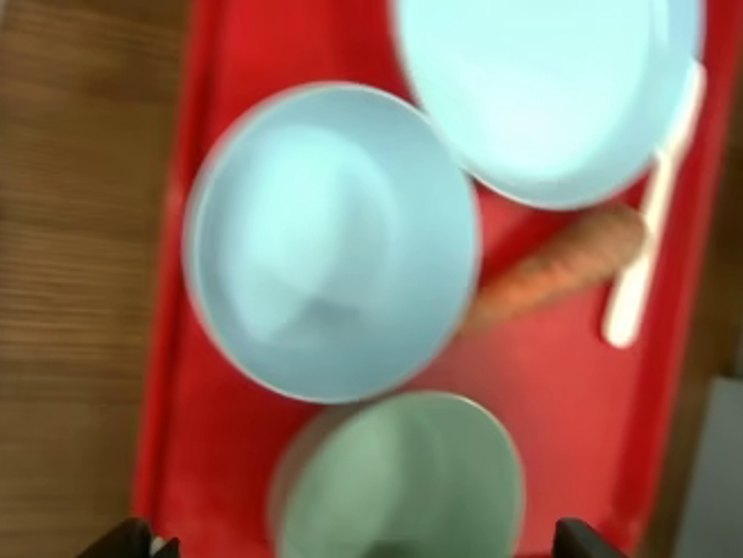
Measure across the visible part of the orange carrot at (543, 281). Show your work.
True span ≈ 10.5 cm
Edges: (470, 331), (641, 217)
Apparent span = √((641 − 470)² + (331 − 217)²) = 206 px
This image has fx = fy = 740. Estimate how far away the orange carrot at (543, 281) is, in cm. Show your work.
Distance = focal length × true span / apparent span = 740 × 10.5 / 206 = 37.7 cm
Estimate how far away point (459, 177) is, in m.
0.294
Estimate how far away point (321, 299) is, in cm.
32.3
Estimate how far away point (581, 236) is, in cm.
35.7
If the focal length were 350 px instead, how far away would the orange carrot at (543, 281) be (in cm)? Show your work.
Distance = focal length × true span / apparent span = 350 × 10.5 / 206 = 17.8 cm
